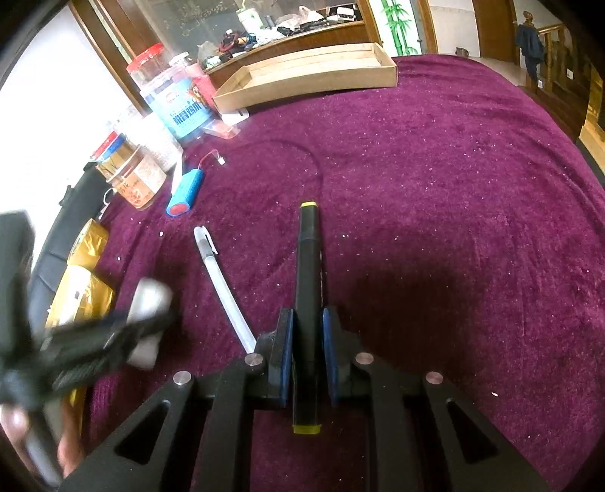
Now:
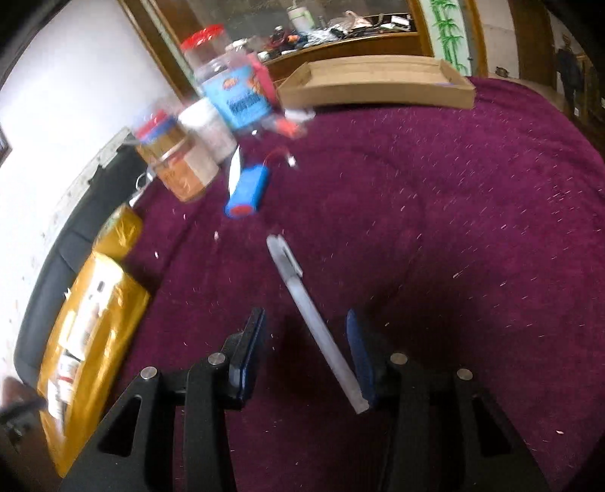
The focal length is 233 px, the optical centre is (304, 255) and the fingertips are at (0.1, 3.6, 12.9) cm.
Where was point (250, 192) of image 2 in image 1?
[185, 192]
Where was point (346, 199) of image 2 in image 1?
[259, 185]
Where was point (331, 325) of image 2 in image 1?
[236, 291]
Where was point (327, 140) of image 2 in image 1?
[254, 136]
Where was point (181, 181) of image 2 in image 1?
[134, 192]
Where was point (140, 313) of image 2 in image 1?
[106, 309]
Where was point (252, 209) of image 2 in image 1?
[187, 206]
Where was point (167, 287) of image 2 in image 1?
[126, 284]
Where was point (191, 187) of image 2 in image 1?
[143, 195]
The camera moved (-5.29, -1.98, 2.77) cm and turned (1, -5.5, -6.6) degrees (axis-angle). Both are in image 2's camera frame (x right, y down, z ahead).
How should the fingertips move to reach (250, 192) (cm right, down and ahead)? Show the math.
In image 1: (185, 192)
Lens distortion: too large to triangulate
Depth ≈ 23.0 cm
Right of the camera ≈ -5.6 cm
Down from the camera ≈ -6.4 cm
Offset = (right, down, depth) - fingertips = (-5.6, -6.4, 23.0) - (0.1, 3.6, 12.9) = (-5.7, -10.0, 10.1) cm
If I closed now, would that point be between the fingertips? no
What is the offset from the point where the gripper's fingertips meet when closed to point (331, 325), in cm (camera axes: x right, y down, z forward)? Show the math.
In image 1: (236, 291)
Lens distortion: small
With the camera's turn undone = (236, 291) rotated by (-1, 5.5, 6.6) degrees = (256, 288)
Disparity in x = 256 - 331 = -75 px
Pixels from centre = 256 - 304 = -48 px
Depth = (focal length * move right - pixels from centre * move ahead) / disparity = (233 * (-5.29) - (-48) * 2.77) / (-75) = (-1232.57 - (-132.96)) / (-75) = -1099.61 / (-75) = 14.7 cm
Right of the camera ≈ 1.8 cm
Down from the camera ≈ 4.6 cm
Offset = (right, down, depth) - fingertips = (1.8, 4.6, 14.7) - (0.1, 3.6, 12.9) = (1.7, 1.0, 1.8) cm
If I closed now, would that point be between the fingertips? maybe
